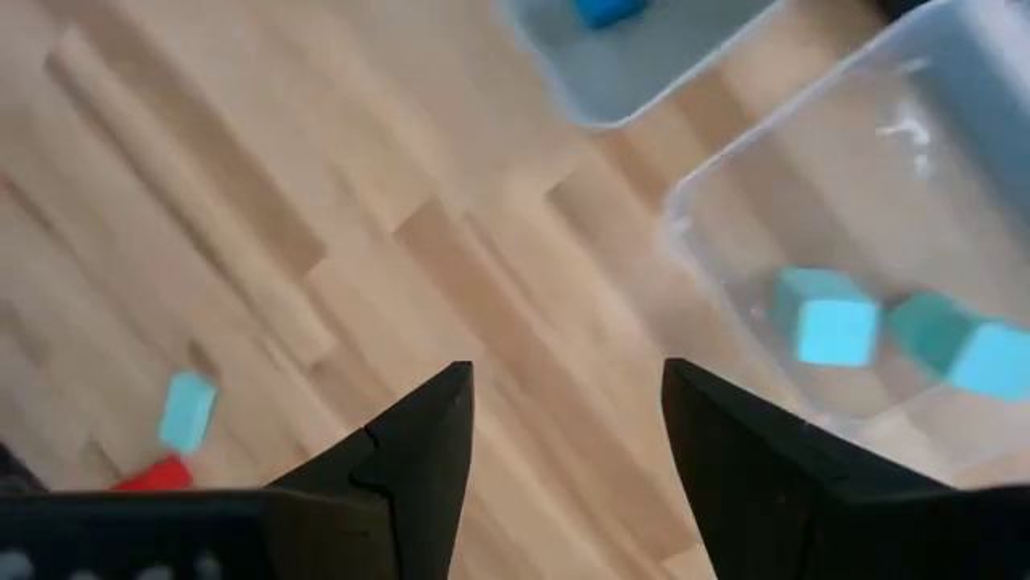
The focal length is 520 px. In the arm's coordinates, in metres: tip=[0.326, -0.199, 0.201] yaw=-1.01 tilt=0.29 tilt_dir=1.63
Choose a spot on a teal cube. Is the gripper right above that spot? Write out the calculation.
Teal cube: at (824, 308)
Where the gripper would land: (635, 246)
Error right in the image ≈ 0.088 m
Error up in the image ≈ -0.016 m
Image right, in the arm's axes = (cos(yaw), sin(yaw)) = (cos(-1.01), sin(-1.01)) = (0.532, -0.847)
Image up, in the arm's axes = (-sin(yaw), cos(yaw)) = (0.847, 0.532)
Move = error right * image right + error up * image up = 0.088 * (0.532, -0.847) + (-0.016) * (0.847, 0.532) = (0.033, -0.083) m
New position = tip + move = (0.326, -0.199) + (0.033, -0.083) = (0.359, -0.282) m
Distance to move = sqrt(0.033^2 + (-0.083)^2) = 0.089 m
Lined up (within 0.02 m)? 0.089 >= 0.02, so no
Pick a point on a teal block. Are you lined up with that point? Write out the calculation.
Teal block: at (190, 389)
Where the gripper would land: (635, 246)
Error right in the image ≈ -0.330 m
Error up in the image ≈ -0.122 m
Image right, in the arm's axes = (cos(yaw), sin(yaw)) = (cos(-1.01), sin(-1.01)) = (0.532, -0.847)
Image up, in the arm's axes = (-sin(yaw), cos(yaw)) = (0.847, 0.532)
Move = error right * image right + error up * image up = -0.330 * (0.532, -0.847) + (-0.122) * (0.847, 0.532) = (-0.279, 0.215) m
New position = tip + move = (0.326, -0.199) + (-0.279, 0.215) = (0.047, 0.016) m
Distance to move = sqrt((-0.279)^2 + 0.215^2) = 0.352 m
Lined up (within 0.02 m)? 0.352 >= 0.02, so no
